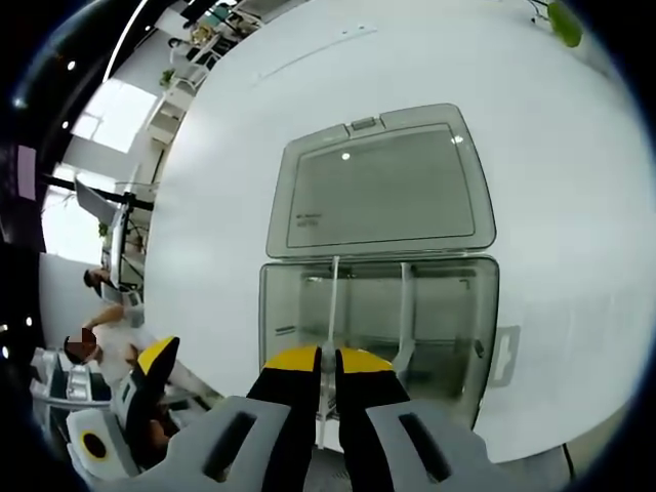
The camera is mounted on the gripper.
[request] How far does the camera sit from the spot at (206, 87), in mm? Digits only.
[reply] 544
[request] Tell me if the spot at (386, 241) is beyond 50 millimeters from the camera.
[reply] Yes.
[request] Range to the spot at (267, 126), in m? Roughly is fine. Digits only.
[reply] 0.27
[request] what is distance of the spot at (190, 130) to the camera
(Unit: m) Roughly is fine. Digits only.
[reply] 0.48
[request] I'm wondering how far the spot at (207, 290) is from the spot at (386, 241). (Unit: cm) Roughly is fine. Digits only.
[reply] 26
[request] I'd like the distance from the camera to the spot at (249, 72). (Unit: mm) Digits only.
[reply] 365
